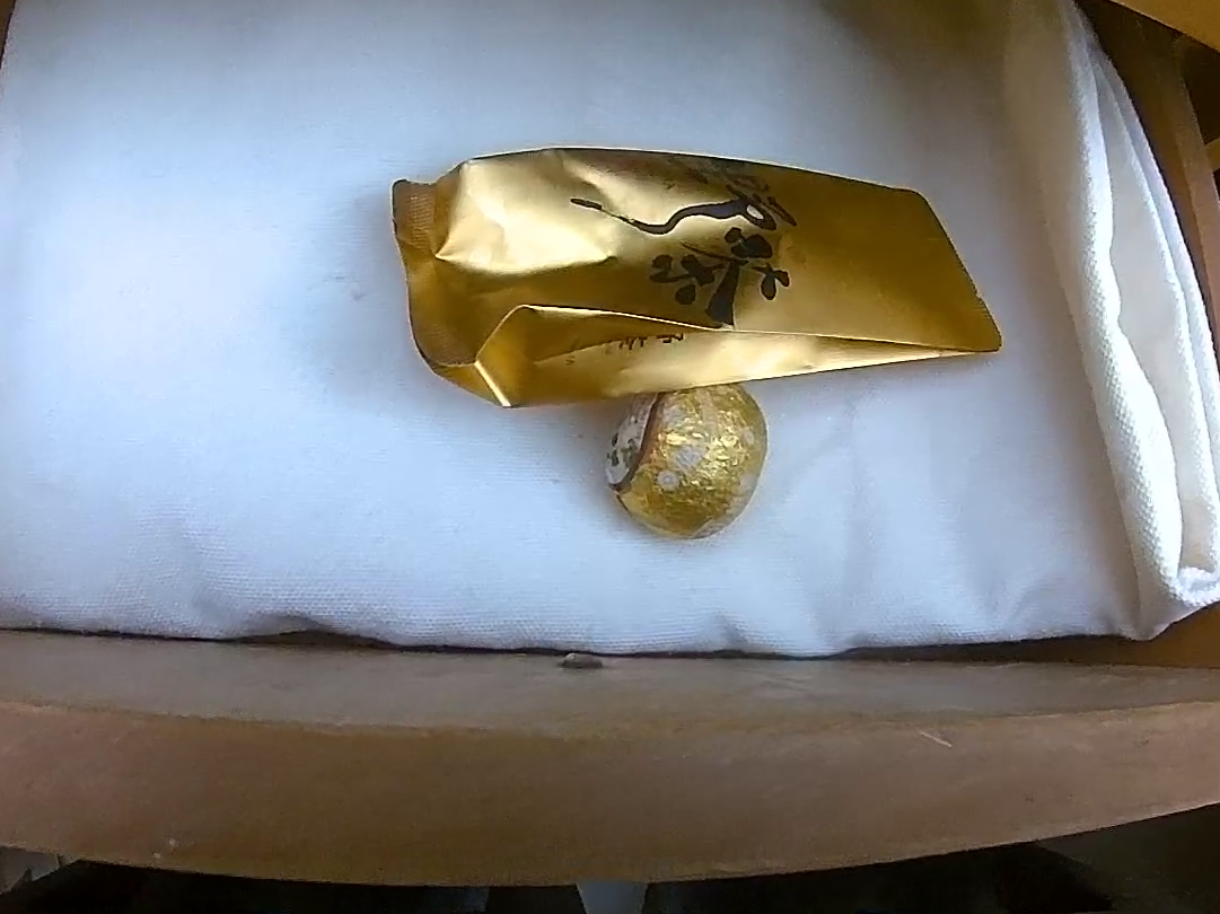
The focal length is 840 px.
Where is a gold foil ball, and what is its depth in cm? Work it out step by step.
Position in the image: (689, 465)
Opposite edges: (607, 475), (767, 455)
Size in the image = sqrt((767 - 607)**2 + (475 - 455)**2) = 161 px
Physical size ~ 3.5 cm
Distance = focal length * physical size / size in the image = 840 * 3.5 / 161 = 18.3 cm
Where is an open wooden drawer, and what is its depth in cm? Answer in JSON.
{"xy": [570, 758], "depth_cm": 7.5}
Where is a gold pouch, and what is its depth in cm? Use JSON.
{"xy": [683, 284], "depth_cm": 16.0}
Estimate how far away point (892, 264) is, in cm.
17.8
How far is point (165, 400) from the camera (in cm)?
16.3
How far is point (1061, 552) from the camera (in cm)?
18.4
